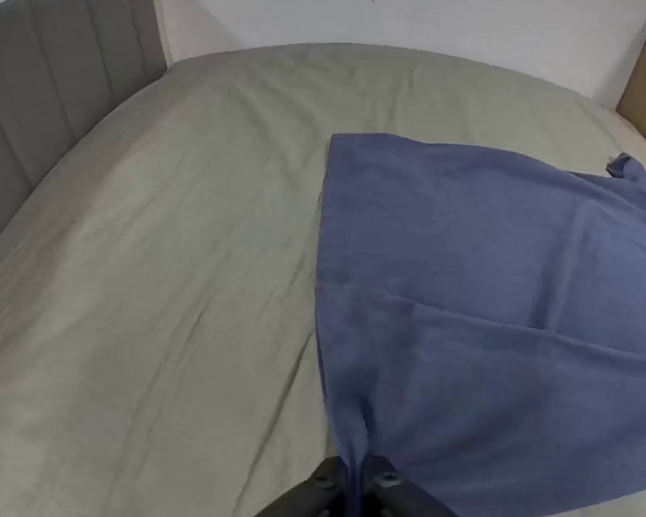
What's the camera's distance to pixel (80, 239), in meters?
0.299 meters
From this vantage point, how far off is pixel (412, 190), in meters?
0.303 meters
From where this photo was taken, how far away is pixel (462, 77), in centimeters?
63.4 centimeters
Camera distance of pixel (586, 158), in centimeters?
41.7 centimeters
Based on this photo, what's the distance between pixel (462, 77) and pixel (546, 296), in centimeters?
62.8 centimeters
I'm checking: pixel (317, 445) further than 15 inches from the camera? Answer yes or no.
no
